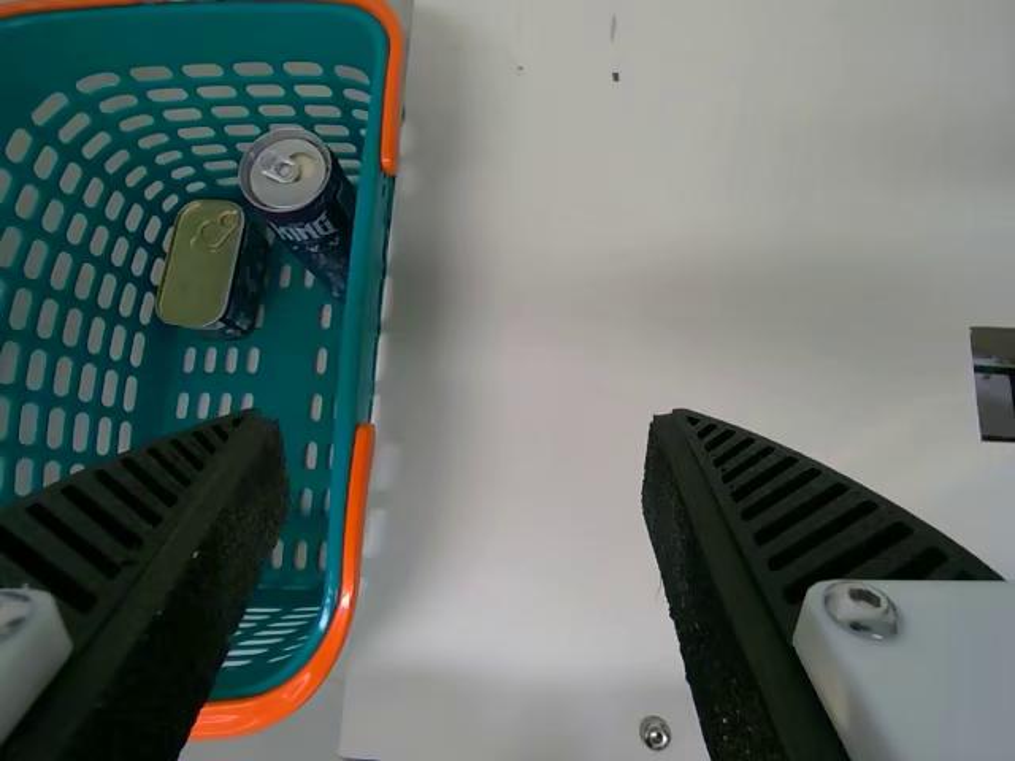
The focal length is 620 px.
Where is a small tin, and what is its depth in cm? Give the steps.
Pixel: (216, 260)
Edge pixels: (200, 329), (232, 203)
Apparent size = √((232 − 200)² + (329 − 203)²) = 130 px
True size ≈ 10.1 cm
Distance from the camera = focal length × true size ÷ apparent size = 620 × 10.1 ÷ 130 = 48.2 cm
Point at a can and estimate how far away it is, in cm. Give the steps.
Pixel: (302, 191)
Edge pixels: (277, 238), (350, 181)
Apparent size = √((350 − 277)² + (238 − 181)²) = 93 px
True size ≈ 5.5 cm
Distance from the camera = focal length × true size ÷ apparent size = 620 × 5.5 ÷ 93 = 36.7 cm
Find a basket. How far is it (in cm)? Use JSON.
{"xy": [135, 103], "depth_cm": 41.6}
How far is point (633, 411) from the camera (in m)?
0.325
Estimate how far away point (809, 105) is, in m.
0.359
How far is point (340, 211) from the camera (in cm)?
36.8
